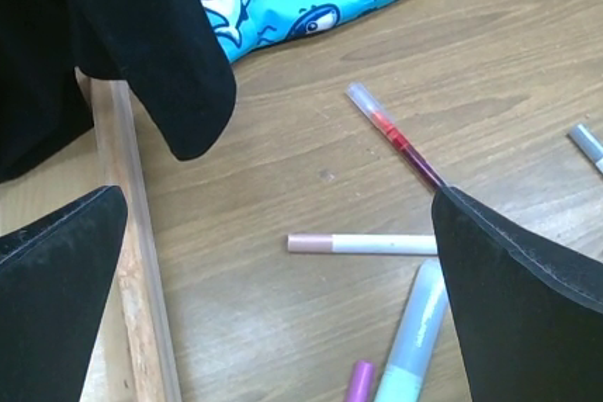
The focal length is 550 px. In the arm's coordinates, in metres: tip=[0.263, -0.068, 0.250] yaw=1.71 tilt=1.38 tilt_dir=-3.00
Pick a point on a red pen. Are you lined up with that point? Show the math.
Red pen: pixel (357, 92)
Spot straight below the gripper: (288, 337)
Error right in the picture ≈ 0.052 m
Error up in the picture ≈ 0.181 m
Picture right, in the arm's axes = (cos(yaw), sin(yaw)) = (cos(1.71), sin(1.71)) = (-0.139, 0.990)
Picture up, in the arm's axes = (-sin(yaw), cos(yaw)) = (-0.990, -0.139)
Move = error right * picture right + error up * picture up = 0.052 * (-0.139, 0.990) + 0.181 * (-0.990, -0.139) = (-0.186, 0.026) m
New position = tip + move = (0.263, -0.068) + (-0.186, 0.026) = (0.077, -0.042) m
Distance to move = sqrt((-0.186)^2 + 0.026^2) = 0.188 m
Lined up (within 0.02 m)? 0.188 >= 0.02, so no
